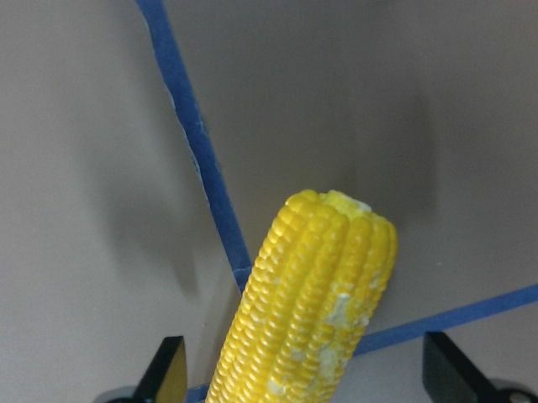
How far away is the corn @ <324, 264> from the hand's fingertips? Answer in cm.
Around 4.3 centimetres
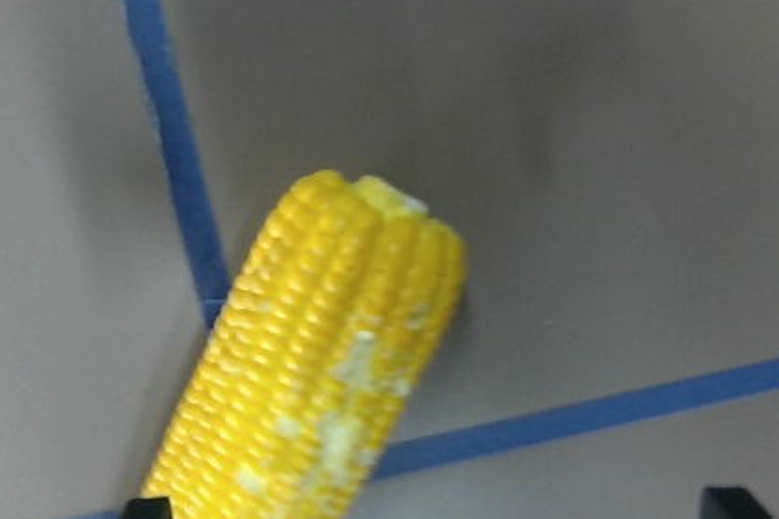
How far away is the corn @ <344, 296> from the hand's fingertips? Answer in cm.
Around 5.6 centimetres
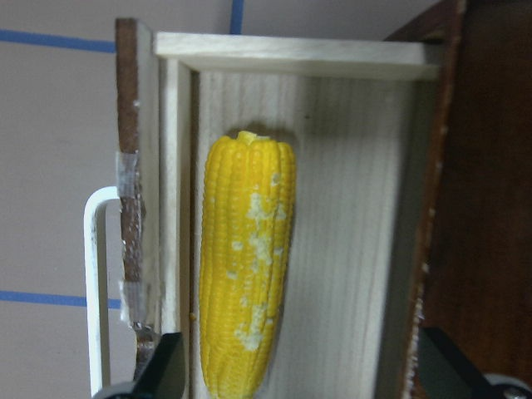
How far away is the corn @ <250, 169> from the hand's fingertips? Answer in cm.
Around 8.6 centimetres
